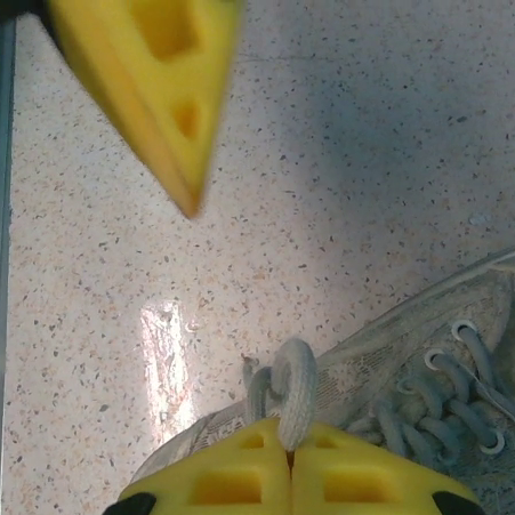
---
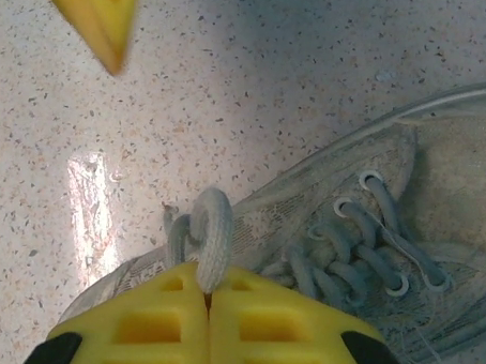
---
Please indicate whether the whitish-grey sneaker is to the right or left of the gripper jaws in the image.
Right.
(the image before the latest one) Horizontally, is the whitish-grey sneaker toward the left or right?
Right.
